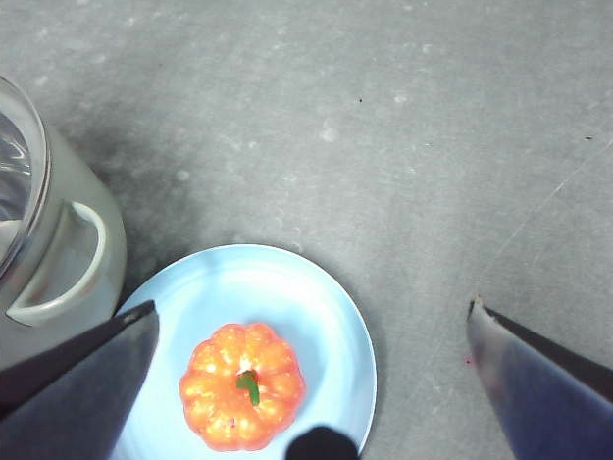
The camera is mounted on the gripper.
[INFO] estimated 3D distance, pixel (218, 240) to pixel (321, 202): 97 millimetres
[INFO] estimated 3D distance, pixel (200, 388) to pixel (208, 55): 365 millimetres
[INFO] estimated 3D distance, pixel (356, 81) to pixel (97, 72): 279 millimetres
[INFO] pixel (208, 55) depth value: 491 millimetres
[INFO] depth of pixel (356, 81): 467 millimetres
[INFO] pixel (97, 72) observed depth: 483 millimetres
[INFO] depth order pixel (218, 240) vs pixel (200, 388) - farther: pixel (218, 240)
